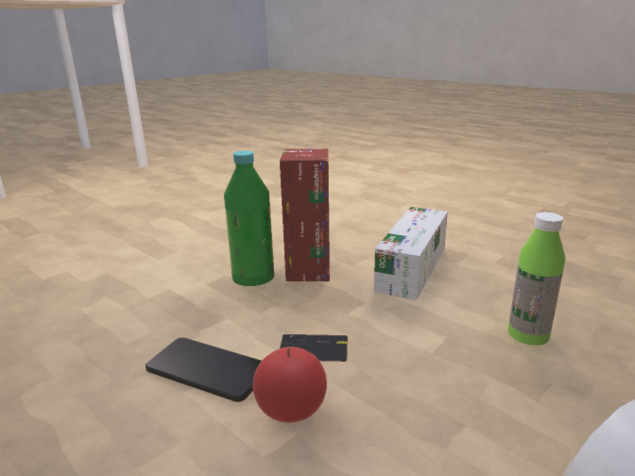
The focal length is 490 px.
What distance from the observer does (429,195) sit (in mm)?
1175

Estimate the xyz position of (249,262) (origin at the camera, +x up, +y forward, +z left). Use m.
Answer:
(-0.037, 0.765, 0.104)

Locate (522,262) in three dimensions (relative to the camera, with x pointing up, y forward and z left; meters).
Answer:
(-0.030, 0.600, -0.251)

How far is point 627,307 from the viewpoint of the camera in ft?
2.295

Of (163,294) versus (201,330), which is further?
(163,294)

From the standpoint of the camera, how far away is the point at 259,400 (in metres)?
0.493

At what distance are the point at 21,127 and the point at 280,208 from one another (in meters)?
1.528

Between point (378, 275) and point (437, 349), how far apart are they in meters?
0.160

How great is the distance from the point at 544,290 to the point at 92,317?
0.608 meters

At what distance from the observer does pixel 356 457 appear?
1.540ft

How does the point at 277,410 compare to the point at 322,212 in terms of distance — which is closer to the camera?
the point at 277,410

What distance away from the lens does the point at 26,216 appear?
1093mm

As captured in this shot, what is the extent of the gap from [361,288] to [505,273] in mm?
242

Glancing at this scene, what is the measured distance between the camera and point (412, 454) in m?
0.470

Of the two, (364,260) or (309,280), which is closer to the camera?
(309,280)

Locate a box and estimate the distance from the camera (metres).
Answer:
(410, 253), 0.708 metres

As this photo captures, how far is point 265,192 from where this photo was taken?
0.743m

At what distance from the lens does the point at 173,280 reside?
805 mm

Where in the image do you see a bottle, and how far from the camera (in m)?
(248,224), 0.740 m
